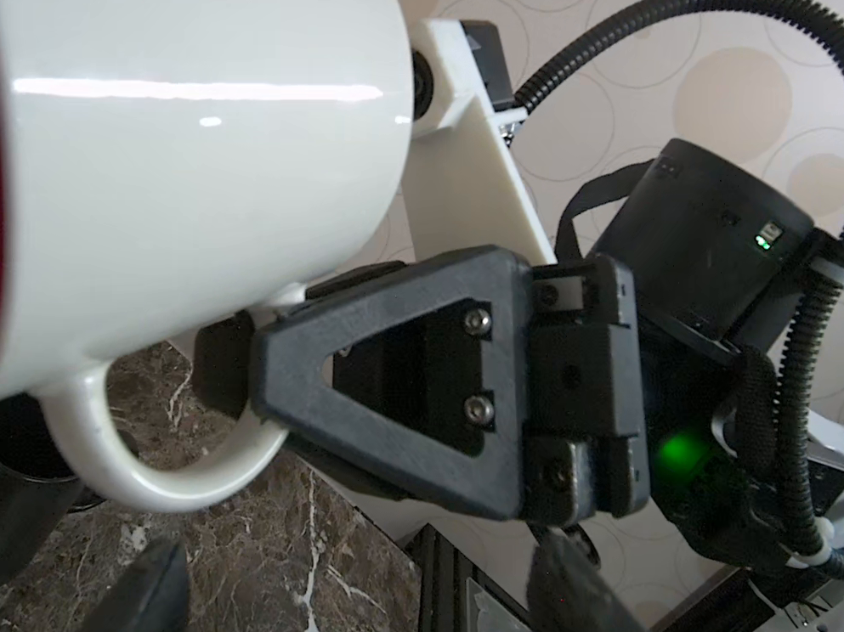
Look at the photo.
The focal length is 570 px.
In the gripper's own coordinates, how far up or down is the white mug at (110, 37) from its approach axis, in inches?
3.0 up
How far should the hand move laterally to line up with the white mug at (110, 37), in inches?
1.2 left
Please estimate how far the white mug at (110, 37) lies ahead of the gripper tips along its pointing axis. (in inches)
0.3
